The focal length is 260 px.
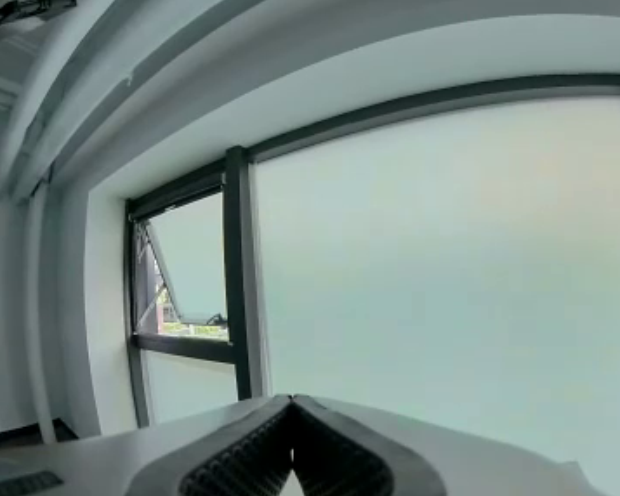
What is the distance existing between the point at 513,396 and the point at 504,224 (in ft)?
1.81

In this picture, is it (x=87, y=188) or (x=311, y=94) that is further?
(x=87, y=188)

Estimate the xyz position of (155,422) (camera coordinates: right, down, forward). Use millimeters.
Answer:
(-949, 1080, 1277)

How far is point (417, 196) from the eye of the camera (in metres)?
0.86

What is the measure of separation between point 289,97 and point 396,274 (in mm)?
684

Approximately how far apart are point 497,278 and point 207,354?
1161 millimetres

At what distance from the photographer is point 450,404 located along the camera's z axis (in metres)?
0.74

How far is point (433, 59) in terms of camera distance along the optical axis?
653mm

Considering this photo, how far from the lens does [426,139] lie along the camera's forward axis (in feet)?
2.83

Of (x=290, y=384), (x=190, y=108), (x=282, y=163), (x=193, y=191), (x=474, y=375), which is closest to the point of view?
(x=474, y=375)

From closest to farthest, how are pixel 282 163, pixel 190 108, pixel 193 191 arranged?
pixel 190 108
pixel 282 163
pixel 193 191

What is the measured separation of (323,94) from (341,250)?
53.8 cm

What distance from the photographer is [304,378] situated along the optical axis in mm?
954

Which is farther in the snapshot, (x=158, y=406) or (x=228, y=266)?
(x=158, y=406)

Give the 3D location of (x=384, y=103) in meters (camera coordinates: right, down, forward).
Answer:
(0.266, -0.511, 0.860)

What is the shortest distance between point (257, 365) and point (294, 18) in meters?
1.26

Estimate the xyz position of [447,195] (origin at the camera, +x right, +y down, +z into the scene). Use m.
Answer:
(0.453, -0.177, 0.821)

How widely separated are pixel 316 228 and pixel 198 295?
85.8 centimetres

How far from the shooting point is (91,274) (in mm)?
1173

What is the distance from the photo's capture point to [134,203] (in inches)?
56.10

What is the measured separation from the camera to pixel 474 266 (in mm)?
766

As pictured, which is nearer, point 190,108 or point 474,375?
point 474,375

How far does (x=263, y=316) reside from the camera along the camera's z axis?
1.03 metres
